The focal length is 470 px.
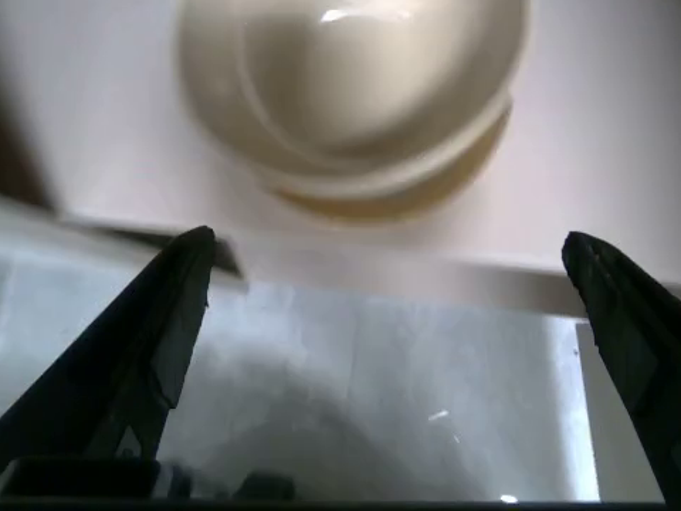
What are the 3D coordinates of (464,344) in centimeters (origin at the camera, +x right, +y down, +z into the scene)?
(16.8, 11.9, 61.6)

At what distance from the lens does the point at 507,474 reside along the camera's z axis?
58.3 centimetres

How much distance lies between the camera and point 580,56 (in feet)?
0.765

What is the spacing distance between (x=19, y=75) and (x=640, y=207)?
13.88 inches

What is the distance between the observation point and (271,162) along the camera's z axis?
0.795ft

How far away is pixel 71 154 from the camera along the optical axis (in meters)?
0.275

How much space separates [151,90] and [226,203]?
88 mm

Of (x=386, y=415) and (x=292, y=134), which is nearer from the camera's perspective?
(x=292, y=134)

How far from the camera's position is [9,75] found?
11.07 inches

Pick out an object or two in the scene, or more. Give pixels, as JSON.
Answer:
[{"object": "bowl", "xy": [351, 85]}]

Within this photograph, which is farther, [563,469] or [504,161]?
[563,469]

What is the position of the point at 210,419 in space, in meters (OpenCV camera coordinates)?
(-0.184, 0.233, 0.666)

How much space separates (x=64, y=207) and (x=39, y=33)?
10.8 centimetres

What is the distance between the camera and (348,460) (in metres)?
0.623

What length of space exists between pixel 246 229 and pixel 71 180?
0.361 feet

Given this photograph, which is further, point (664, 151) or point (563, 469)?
point (563, 469)

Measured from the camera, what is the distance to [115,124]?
0.277 m

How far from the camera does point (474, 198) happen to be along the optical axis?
0.761 feet
